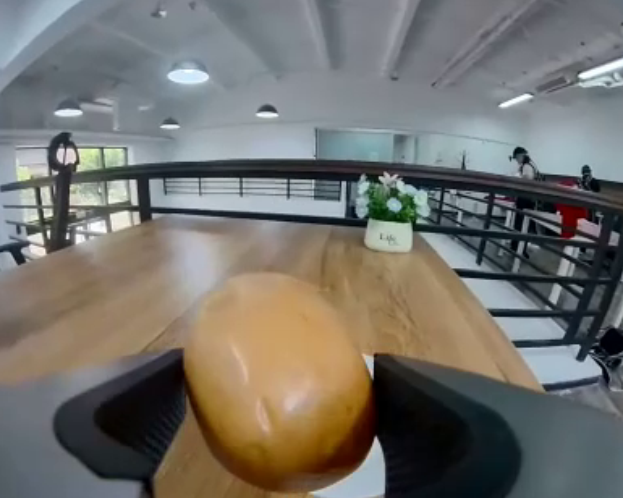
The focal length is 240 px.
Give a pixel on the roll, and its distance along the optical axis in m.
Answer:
[280, 382], 0.062 m

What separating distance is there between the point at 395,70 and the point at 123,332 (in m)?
6.404

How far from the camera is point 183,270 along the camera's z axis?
0.437 metres

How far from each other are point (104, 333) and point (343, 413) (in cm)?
33.2

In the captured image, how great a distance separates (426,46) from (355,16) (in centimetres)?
143.8

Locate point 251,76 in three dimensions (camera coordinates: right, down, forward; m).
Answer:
(-1.404, -4.327, 5.139)

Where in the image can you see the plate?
[369, 479]

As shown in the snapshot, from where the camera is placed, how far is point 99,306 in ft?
0.949

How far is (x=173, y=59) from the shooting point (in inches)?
145.49

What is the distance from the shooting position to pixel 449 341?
11.65 inches

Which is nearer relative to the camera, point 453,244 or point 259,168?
point 259,168

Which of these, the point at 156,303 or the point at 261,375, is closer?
the point at 261,375

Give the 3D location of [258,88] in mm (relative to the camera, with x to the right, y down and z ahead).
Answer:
(-1282, -4131, 5382)

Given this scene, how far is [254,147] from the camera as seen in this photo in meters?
5.972

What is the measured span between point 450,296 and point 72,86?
6.778 metres

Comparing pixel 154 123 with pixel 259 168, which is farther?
pixel 154 123

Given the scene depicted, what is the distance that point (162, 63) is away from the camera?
3.751m

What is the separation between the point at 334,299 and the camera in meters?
0.387

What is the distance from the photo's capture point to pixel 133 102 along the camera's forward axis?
4.178 metres
